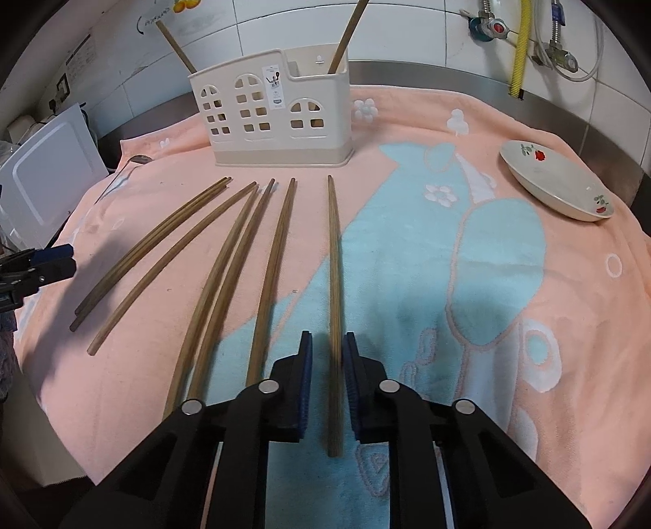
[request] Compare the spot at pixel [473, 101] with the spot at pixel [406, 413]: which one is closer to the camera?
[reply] spot at pixel [406, 413]
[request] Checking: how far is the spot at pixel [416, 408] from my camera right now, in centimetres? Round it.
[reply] 6
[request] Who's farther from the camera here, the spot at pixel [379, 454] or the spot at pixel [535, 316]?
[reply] spot at pixel [535, 316]
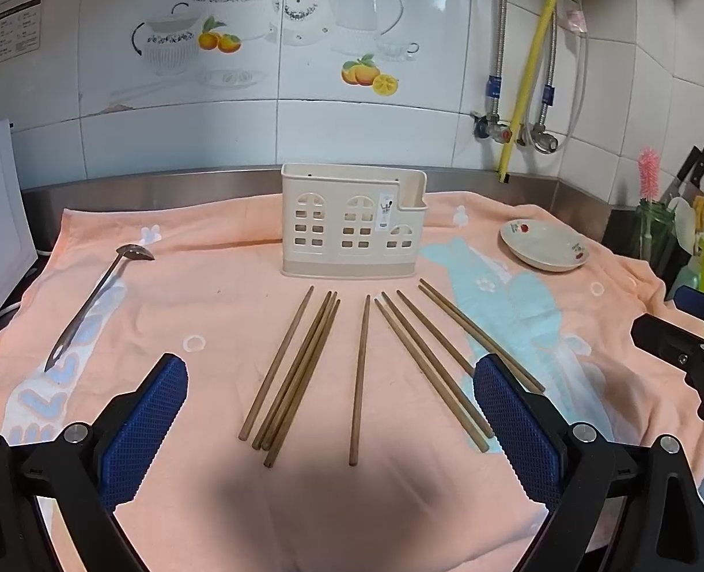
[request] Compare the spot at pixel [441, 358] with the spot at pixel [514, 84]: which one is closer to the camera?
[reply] spot at pixel [441, 358]
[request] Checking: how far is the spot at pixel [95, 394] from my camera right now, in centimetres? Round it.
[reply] 27
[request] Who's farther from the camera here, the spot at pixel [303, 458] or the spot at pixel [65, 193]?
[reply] spot at pixel [65, 193]
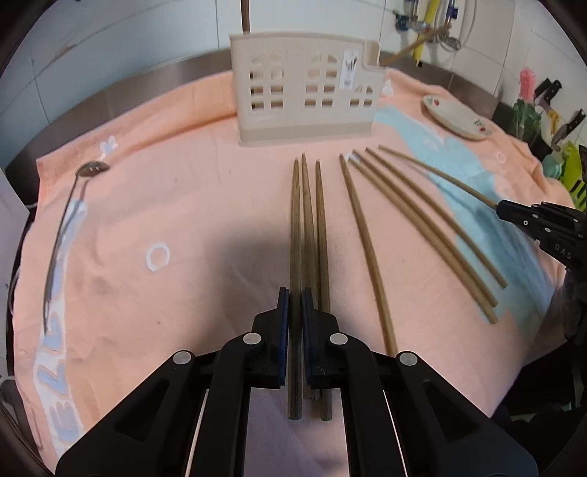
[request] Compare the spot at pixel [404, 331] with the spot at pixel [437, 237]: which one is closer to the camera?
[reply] spot at pixel [404, 331]
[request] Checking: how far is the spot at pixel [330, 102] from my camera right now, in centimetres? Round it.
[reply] 24
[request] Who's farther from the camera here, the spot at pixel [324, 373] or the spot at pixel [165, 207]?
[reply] spot at pixel [165, 207]
